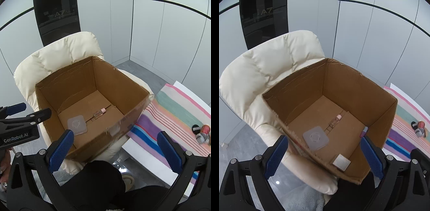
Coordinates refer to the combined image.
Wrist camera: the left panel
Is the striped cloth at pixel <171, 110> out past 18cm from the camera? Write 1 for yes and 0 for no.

1

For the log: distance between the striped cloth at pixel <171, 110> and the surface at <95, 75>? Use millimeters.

407mm

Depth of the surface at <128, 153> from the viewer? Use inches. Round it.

13in

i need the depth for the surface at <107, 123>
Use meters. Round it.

0.44m

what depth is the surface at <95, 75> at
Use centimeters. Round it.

47cm

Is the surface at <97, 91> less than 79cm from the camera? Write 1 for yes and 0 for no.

1

